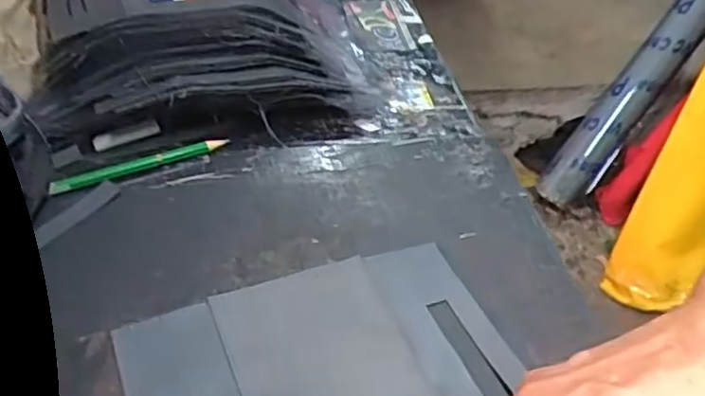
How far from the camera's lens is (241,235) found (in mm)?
391

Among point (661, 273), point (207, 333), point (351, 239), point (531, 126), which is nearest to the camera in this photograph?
point (207, 333)

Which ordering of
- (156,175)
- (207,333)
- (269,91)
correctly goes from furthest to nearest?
(269,91)
(156,175)
(207,333)

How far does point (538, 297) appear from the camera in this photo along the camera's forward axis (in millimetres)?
365

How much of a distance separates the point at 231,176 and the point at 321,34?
0.20m

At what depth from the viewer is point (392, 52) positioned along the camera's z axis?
60.1 centimetres

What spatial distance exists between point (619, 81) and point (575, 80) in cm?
12.2

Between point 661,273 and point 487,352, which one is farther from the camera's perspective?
point 661,273

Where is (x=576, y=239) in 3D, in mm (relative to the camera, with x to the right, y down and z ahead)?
(572, 105, 1749)

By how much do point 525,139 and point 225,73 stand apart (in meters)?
1.59

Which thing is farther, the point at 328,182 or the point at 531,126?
the point at 531,126

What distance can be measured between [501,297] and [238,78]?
0.23m

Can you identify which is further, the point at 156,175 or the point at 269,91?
the point at 269,91

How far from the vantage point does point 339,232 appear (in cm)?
39.3

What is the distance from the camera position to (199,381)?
30.7 centimetres

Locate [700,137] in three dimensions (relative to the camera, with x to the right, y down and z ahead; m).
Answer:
(0.769, -0.133, 1.514)

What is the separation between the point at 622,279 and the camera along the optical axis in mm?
1593

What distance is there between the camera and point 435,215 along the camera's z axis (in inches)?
16.08

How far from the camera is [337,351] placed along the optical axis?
13.01 inches

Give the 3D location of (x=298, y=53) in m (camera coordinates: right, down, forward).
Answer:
(-0.038, -0.102, 0.485)

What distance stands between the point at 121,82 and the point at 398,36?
0.27m

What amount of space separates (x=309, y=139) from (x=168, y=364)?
0.748 ft

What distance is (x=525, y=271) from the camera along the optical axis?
1.247 ft
